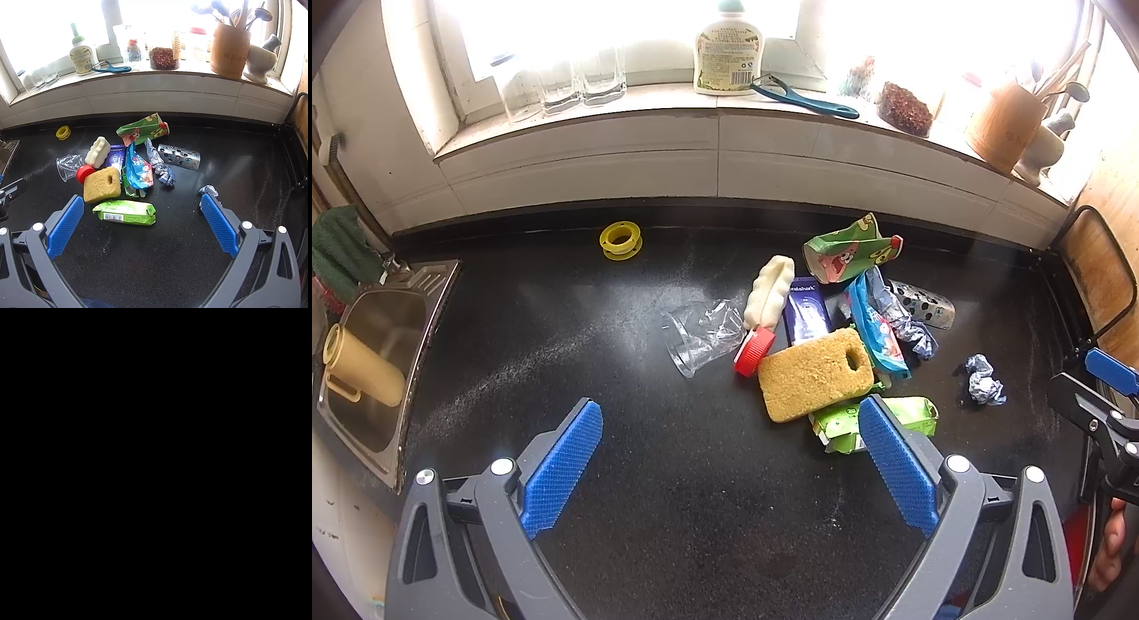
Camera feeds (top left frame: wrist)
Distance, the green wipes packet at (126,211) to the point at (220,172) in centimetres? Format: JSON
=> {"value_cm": 24.9}
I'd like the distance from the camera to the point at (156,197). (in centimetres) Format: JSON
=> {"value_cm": 32.4}
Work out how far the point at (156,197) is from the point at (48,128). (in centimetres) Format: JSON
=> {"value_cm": 52.3}
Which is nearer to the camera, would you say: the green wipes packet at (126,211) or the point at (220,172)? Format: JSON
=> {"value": "green wipes packet at (126,211)"}
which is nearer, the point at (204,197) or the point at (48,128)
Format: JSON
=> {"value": "point at (204,197)"}
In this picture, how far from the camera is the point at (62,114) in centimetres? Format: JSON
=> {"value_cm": 45.0}
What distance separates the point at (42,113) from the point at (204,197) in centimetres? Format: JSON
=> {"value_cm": 61.5}
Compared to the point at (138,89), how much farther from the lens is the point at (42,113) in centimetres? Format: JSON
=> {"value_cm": 7.4}
